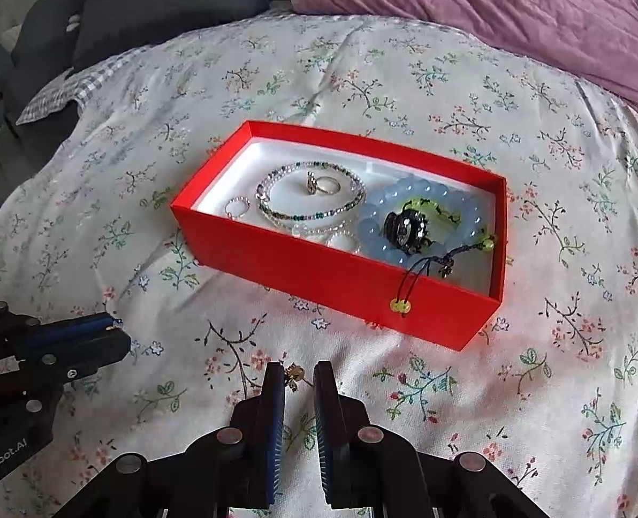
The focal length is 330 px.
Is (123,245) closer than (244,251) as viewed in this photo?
No

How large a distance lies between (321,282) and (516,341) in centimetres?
12.1

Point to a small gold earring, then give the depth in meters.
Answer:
[294, 373], 0.167 meters

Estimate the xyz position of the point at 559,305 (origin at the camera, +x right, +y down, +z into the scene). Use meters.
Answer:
(0.160, 0.027, 0.176)

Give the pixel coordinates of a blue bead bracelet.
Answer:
(439, 191)

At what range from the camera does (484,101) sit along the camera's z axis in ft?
0.947

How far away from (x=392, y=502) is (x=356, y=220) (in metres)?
0.148

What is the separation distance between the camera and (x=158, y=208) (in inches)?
9.63

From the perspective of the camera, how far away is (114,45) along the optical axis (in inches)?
24.33

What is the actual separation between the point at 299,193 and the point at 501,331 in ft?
0.486

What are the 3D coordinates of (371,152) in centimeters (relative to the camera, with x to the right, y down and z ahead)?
(3.4, -6.9, 20.4)

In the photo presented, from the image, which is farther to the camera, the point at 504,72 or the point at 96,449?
the point at 504,72

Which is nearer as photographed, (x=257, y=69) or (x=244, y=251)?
(x=244, y=251)

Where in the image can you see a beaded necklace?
(309, 195)

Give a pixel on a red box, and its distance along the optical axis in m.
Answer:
[325, 275], 0.164 m

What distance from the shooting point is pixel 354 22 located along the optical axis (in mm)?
400

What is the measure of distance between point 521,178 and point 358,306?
0.190 m

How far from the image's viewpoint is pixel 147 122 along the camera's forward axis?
0.389 metres

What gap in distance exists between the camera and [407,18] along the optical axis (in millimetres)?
447

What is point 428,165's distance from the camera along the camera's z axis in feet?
0.633

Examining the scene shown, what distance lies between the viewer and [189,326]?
18.7 centimetres
